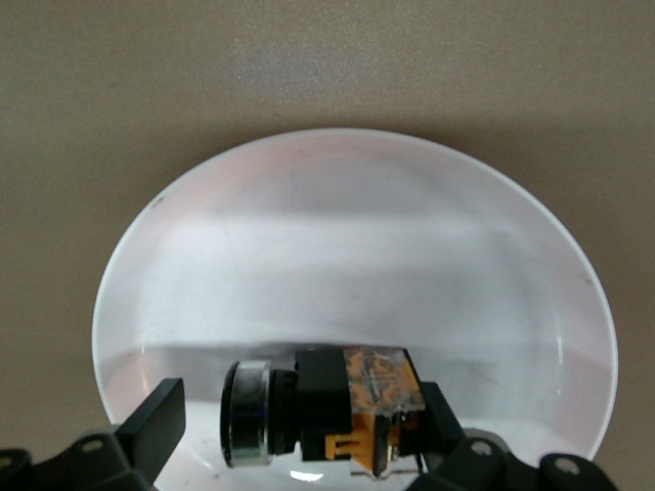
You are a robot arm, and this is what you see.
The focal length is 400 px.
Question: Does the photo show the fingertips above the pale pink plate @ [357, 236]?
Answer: No.

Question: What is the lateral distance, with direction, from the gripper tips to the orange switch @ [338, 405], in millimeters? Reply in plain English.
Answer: Approximately 13 mm to the right.

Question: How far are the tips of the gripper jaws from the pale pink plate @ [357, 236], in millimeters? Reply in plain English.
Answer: It measures 70 mm.

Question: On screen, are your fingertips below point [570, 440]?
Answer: No.

